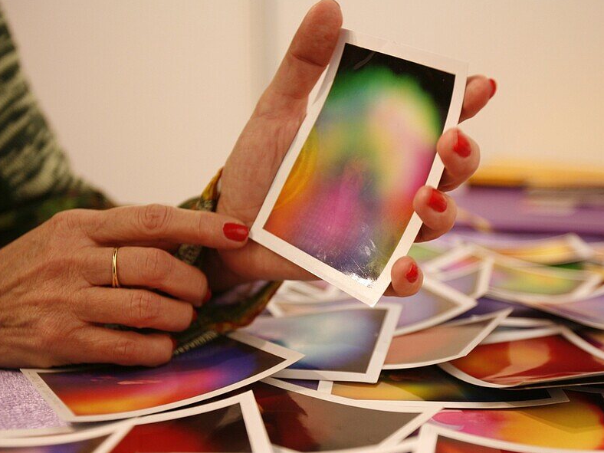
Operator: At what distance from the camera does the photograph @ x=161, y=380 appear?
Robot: Approximately 0.293 metres.
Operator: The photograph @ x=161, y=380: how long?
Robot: Approximately 0.103 metres.
